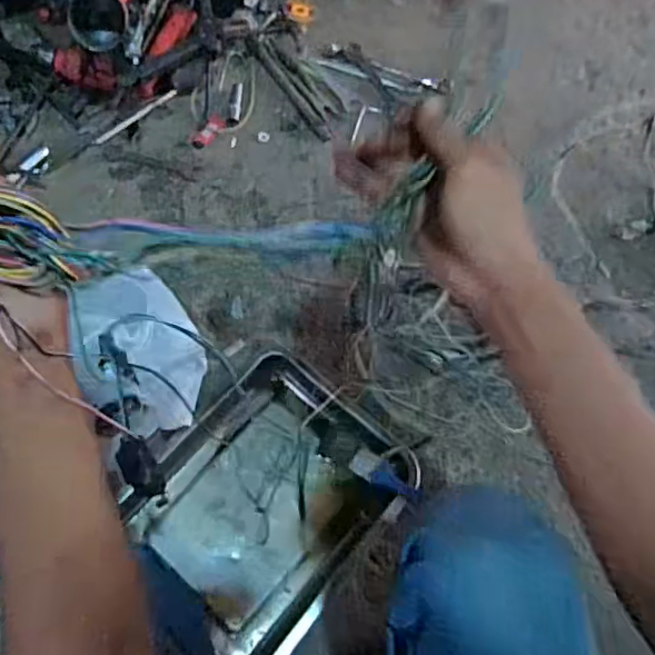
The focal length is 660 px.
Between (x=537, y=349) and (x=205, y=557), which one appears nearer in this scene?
(x=537, y=349)

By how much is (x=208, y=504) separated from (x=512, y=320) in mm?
549

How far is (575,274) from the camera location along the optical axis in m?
1.07

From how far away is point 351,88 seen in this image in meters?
1.12

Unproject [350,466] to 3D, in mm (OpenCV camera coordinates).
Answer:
(25, 176, 867)

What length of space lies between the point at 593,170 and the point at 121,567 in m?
1.03

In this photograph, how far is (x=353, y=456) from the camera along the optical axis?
2.866 ft

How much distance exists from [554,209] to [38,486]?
975 mm

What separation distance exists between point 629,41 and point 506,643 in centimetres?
112.1

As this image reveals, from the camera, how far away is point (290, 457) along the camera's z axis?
0.88m

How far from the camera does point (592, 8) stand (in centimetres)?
128.3

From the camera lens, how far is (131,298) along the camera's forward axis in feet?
2.55

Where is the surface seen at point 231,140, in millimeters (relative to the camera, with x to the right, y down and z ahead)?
(-162, -313, 1066)

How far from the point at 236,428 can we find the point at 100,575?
540 millimetres

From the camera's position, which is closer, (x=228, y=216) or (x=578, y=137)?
(x=228, y=216)

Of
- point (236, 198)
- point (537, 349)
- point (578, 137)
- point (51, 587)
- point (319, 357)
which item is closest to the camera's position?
point (51, 587)

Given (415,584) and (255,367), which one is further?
(255,367)

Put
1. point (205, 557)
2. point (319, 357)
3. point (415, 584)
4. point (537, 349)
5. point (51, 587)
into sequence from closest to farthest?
point (51, 587) → point (537, 349) → point (415, 584) → point (205, 557) → point (319, 357)

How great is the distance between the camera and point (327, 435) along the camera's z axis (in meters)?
0.90

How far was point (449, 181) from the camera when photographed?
43.8cm

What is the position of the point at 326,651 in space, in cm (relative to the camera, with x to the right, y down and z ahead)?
(-0.7, 37.7, 80.6)

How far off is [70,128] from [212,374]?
49.5 centimetres

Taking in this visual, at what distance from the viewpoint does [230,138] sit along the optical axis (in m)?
1.07
